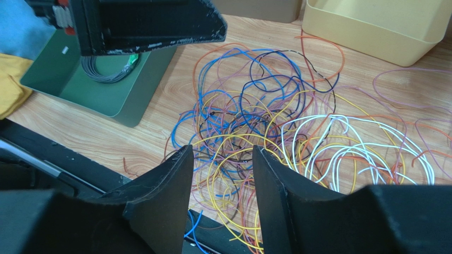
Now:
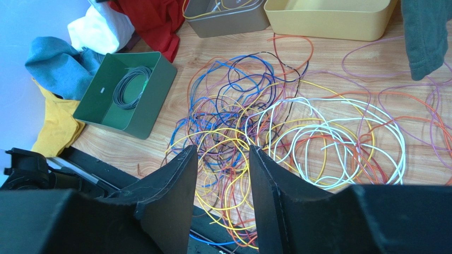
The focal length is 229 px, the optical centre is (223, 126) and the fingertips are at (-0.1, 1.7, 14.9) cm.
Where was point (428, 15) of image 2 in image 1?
out of view
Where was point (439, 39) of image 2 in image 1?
out of view
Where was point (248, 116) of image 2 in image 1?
[276, 123]
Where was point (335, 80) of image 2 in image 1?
[366, 99]
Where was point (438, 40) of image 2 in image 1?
out of view
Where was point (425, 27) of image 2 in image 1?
out of view
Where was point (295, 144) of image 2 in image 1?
[325, 161]
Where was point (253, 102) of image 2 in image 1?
[281, 107]
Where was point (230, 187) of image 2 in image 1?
[252, 200]
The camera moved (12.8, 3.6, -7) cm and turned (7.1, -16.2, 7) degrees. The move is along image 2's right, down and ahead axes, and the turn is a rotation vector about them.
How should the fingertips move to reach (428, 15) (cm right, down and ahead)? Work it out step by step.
Match in image 1: out of view, so can't triangulate
Estimated depth ≈ 21.4 cm
Right of the camera ≈ 19.5 cm
Down from the camera ≈ -10.5 cm
From the fingertips = (right, down, depth) - fingertips = (19.5, -10.5, 21.4) - (-0.1, 1.7, 14.9) = (19.6, -12.2, 6.5) cm
Is that point where the fingertips would close? no
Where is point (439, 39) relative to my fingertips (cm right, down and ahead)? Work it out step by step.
Match in image 1: out of view, so can't triangulate
Estimated depth ≈ 23.3 cm
Right of the camera ≈ 22.3 cm
Down from the camera ≈ -9.0 cm
From the fingertips = (right, down, depth) - fingertips = (22.3, -9.0, 23.3) - (-0.1, 1.7, 14.9) = (22.4, -10.7, 8.4) cm
Is that point where the fingertips would close? no
